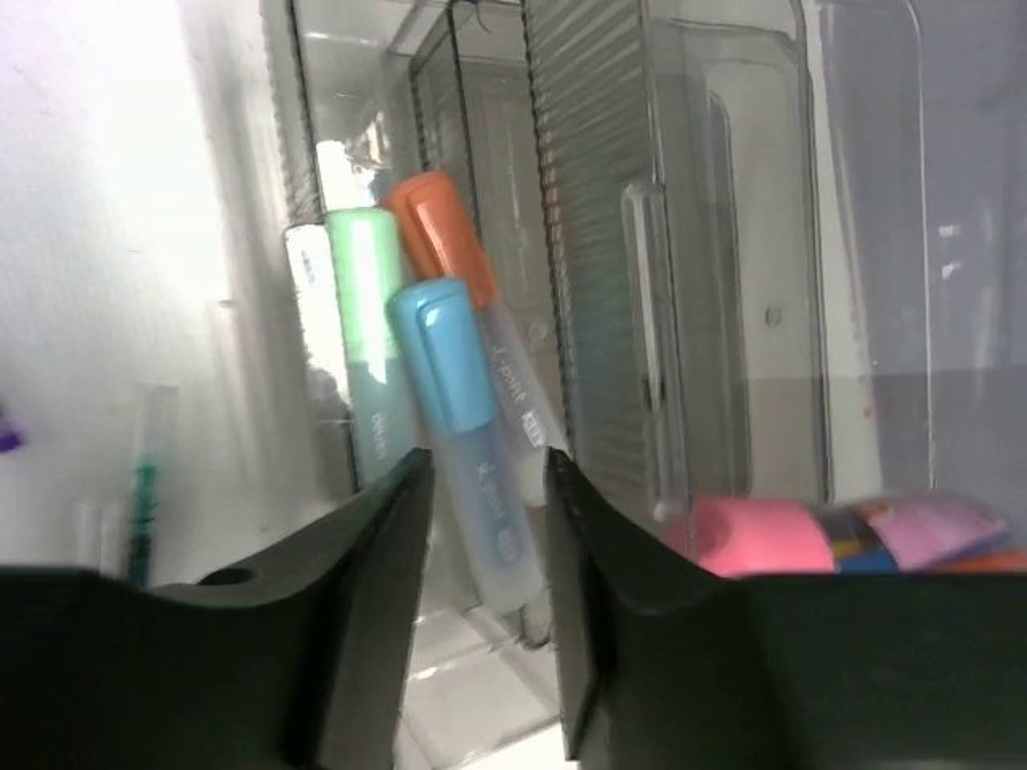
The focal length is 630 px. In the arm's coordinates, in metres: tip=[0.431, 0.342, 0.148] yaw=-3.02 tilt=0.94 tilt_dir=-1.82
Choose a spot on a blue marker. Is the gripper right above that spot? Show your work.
Blue marker: pixel (466, 433)
Going straight down, the gripper lands at: (417, 441)
Error right in the image ≈ 0.013 m
Error up in the image ≈ 0.002 m
Image right, in the arm's axes = (cos(yaw), sin(yaw)) = (cos(-3.02), sin(-3.02)) = (-0.993, -0.121)
Image up, in the arm's axes = (-sin(yaw), cos(yaw)) = (0.121, -0.993)
Move = error right × image right + error up × image up = 0.013 × (-0.993, -0.121) + 0.002 × (0.121, -0.993) = (-0.013, -0.004) m
Goal = tip + move = (0.431, 0.342) + (-0.013, -0.004) = (0.418, 0.338) m
Distance to move = √((-0.013)² + (-0.004)²) = 0.014 m
Lined up (within 0.02 m)? 0.014 < 0.02, so yes
